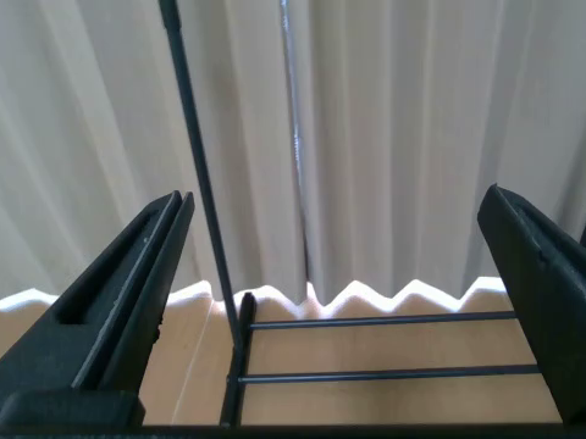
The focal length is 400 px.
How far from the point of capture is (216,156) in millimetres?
946

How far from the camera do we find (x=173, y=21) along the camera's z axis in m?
0.60

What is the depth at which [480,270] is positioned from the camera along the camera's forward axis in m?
1.08

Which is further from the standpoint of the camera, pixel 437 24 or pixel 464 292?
pixel 464 292

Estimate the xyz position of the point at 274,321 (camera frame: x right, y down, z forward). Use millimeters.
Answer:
(-51, 283, 1112)

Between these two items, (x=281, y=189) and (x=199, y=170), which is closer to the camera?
(x=199, y=170)

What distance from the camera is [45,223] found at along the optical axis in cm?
108.3

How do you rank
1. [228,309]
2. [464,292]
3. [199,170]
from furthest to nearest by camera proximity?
1. [464,292]
2. [228,309]
3. [199,170]

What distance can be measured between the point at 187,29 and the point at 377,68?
388 millimetres

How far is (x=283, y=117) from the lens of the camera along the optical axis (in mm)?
863

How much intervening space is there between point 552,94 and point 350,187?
1.533 feet

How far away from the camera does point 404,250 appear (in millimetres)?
1046

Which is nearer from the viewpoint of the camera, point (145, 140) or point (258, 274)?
point (145, 140)

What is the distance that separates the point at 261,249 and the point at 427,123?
54.0 cm

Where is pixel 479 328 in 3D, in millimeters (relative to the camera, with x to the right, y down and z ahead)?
(487, 285, 1018)

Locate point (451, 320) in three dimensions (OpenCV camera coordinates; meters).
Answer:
(0.422, 0.267, 1.042)

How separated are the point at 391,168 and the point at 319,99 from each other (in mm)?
232

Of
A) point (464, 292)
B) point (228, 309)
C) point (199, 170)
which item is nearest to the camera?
point (199, 170)

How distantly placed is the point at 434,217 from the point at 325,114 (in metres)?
0.38

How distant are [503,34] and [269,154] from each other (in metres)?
0.53

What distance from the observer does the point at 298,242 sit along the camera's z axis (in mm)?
1034

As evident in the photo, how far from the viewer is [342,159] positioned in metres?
0.93

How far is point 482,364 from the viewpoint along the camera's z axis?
0.93 m
